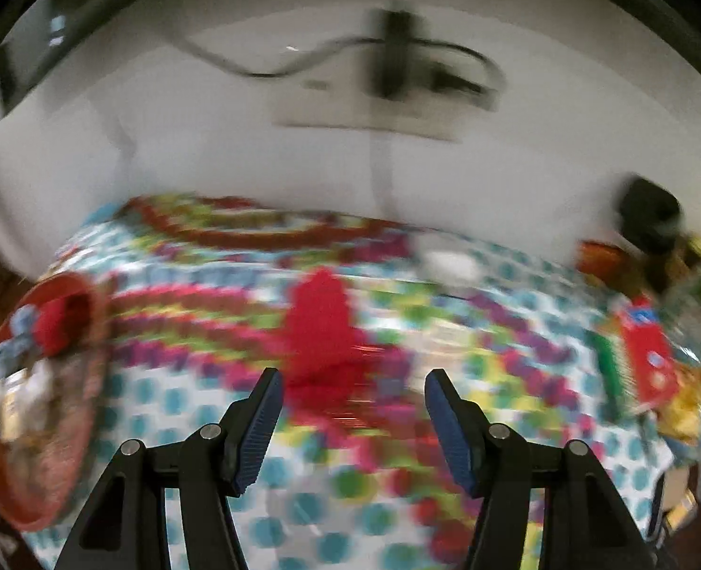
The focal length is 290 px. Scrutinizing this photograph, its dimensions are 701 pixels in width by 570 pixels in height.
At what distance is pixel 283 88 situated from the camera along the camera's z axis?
22.3 cm

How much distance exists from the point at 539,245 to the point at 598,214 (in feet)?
0.288

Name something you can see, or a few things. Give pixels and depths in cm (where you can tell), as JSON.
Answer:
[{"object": "red cloth", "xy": [324, 324], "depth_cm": 18.3}, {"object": "tray", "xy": [95, 310]}]

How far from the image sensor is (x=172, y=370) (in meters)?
0.212

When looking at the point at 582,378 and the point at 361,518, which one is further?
the point at 582,378

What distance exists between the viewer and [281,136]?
10.56 inches

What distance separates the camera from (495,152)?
0.232m

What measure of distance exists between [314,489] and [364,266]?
0.204 metres

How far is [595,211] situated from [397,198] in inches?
9.26

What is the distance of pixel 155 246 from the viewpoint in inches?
12.42

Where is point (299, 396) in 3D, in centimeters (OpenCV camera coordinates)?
(-3.2, 6.9, 17.0)

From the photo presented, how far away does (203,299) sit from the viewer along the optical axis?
261 mm

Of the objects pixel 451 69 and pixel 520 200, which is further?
pixel 520 200

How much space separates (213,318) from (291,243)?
11.6 centimetres

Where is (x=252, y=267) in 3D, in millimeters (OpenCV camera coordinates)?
(-97, -18, 277)

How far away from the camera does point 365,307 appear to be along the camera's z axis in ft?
0.835

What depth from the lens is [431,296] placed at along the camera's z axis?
262 millimetres

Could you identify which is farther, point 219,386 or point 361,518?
point 219,386
